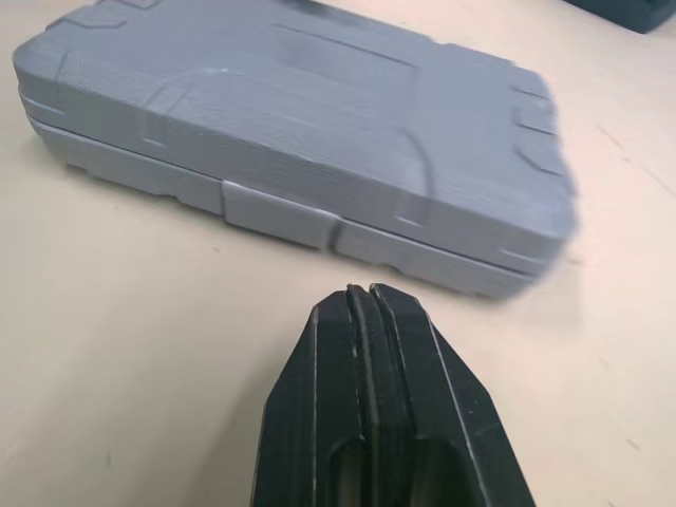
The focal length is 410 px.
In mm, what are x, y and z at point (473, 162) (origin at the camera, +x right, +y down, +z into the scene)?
(44, -31, 136)

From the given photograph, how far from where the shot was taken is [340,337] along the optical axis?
0.230ft

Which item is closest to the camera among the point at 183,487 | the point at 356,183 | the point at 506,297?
the point at 183,487

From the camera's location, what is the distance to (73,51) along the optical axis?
13.1 cm

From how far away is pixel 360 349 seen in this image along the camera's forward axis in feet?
0.219

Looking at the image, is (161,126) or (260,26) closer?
(161,126)

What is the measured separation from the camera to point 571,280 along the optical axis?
16.6 centimetres

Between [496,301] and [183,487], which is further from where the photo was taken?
[496,301]

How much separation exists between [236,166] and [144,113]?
31 millimetres

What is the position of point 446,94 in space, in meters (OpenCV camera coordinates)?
(0.042, -0.063, 0.163)

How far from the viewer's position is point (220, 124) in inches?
4.88

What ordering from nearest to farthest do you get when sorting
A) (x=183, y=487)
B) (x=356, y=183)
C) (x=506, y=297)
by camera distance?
(x=183, y=487), (x=356, y=183), (x=506, y=297)

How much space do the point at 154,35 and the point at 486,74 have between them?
0.136m

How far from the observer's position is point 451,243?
0.136 meters

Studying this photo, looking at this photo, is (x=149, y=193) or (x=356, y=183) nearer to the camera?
(x=356, y=183)

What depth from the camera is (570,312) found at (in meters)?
0.156

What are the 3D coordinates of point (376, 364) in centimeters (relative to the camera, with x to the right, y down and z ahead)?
(0.6, 1.7, 6.4)

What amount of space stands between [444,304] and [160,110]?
11.2 cm

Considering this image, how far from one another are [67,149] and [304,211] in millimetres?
86

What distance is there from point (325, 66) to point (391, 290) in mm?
109

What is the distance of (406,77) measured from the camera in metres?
0.166

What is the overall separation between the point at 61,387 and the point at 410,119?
0.130m

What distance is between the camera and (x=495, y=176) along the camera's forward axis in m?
0.134
